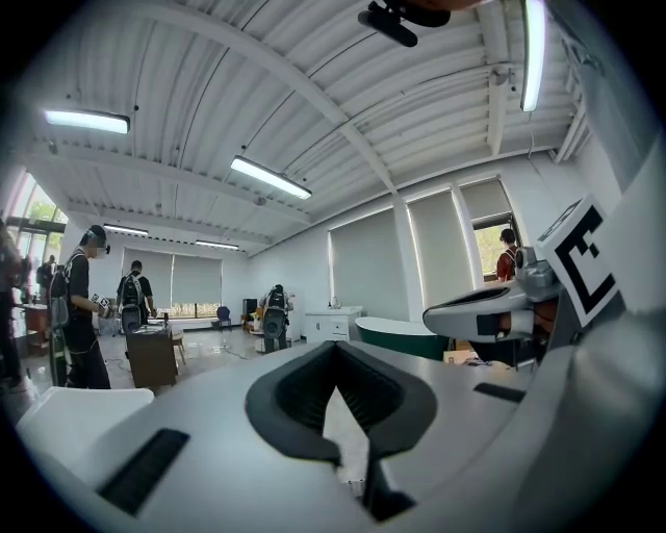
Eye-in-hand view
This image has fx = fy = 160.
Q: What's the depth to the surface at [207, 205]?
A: 248 cm
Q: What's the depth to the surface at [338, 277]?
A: 322 cm
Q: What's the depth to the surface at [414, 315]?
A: 220 cm
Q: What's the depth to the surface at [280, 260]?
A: 443 cm
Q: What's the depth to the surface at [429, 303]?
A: 217 cm
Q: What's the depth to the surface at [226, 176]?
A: 190 cm
